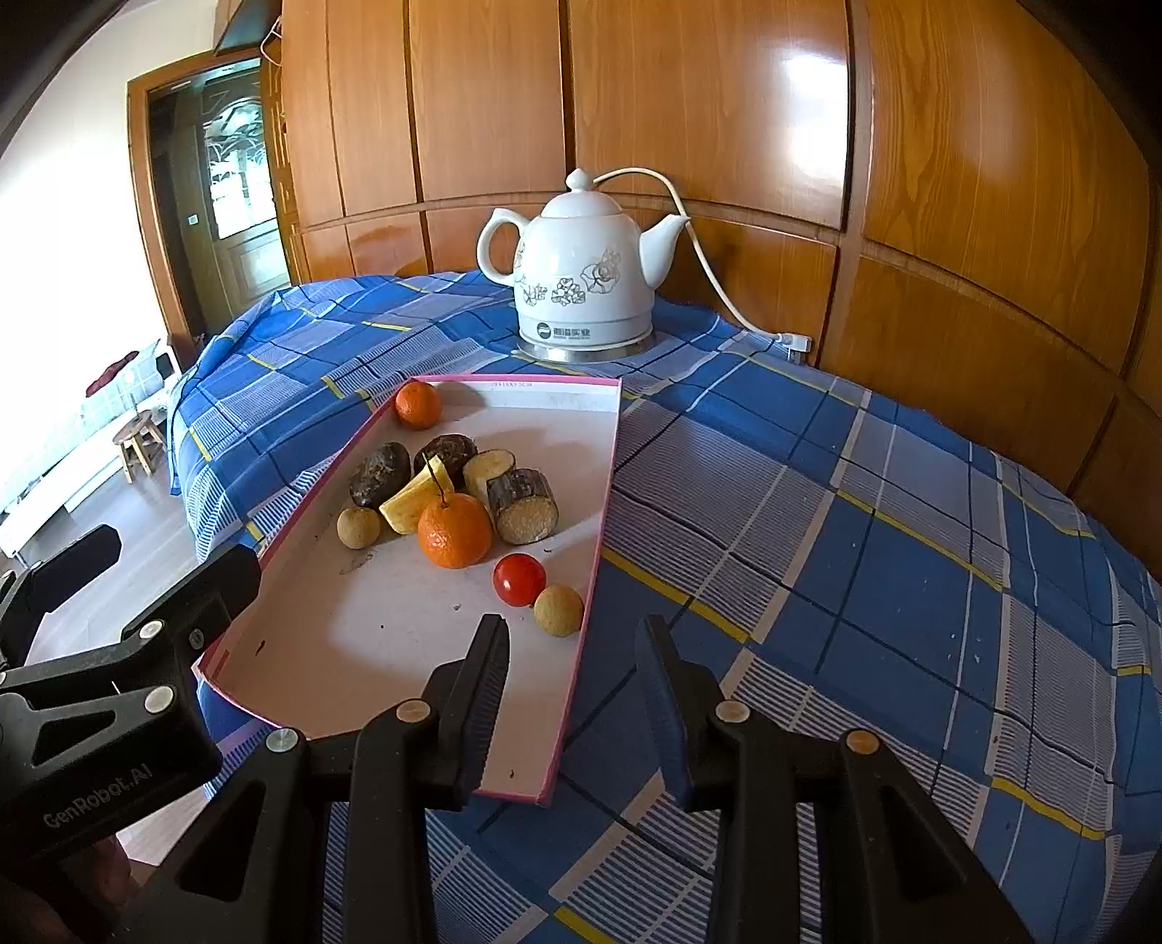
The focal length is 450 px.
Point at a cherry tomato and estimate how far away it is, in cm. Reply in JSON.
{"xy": [520, 579], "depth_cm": 21.4}
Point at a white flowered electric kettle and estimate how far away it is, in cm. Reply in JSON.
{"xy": [582, 284], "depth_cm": 38.1}
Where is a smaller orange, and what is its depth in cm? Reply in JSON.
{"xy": [418, 404], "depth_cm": 33.3}
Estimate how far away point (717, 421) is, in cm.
34.7
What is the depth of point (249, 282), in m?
2.933
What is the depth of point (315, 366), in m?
0.501
